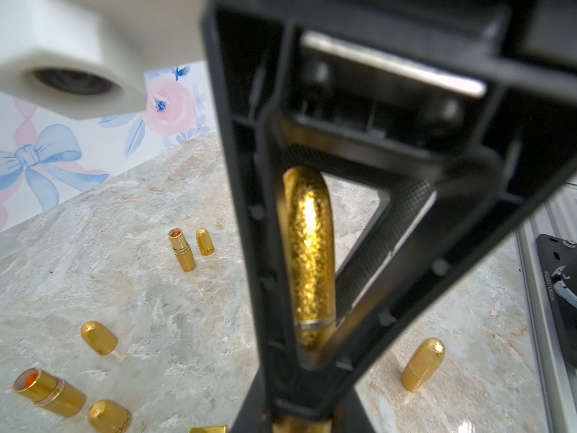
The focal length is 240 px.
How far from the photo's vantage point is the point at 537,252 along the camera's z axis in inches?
13.20

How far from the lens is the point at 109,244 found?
1.252 feet

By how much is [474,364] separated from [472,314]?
0.190 ft

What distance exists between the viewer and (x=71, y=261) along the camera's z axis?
14.13 inches

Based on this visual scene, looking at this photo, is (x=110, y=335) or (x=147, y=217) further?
(x=147, y=217)

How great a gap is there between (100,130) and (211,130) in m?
0.25

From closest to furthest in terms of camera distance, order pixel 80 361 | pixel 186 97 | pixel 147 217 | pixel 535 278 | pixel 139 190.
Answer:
pixel 80 361 < pixel 535 278 < pixel 147 217 < pixel 139 190 < pixel 186 97

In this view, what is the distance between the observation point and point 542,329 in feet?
0.85

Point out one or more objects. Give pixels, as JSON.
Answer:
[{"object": "long rounded cap", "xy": [308, 244]}]

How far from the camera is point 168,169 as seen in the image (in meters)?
0.54

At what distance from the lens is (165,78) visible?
1.877ft

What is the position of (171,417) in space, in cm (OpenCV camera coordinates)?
(-10.4, 16.8, 22.1)

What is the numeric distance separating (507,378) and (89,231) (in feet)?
1.89

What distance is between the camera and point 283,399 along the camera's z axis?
0.199ft

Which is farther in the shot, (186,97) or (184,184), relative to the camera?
(186,97)

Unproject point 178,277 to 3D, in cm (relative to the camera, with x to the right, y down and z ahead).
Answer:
(-14.5, 7.6, 33.3)

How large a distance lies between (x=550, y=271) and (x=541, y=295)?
0.133 ft

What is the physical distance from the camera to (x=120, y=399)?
0.23 meters
